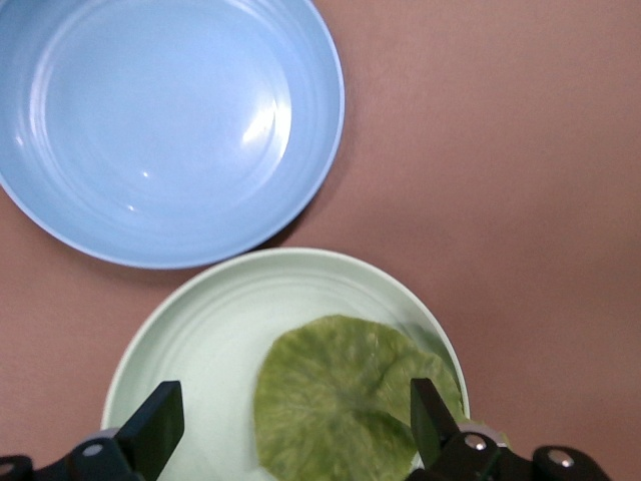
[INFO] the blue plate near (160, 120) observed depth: 232 mm.
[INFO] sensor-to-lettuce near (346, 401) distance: 222 mm.
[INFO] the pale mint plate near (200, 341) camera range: 225 mm.
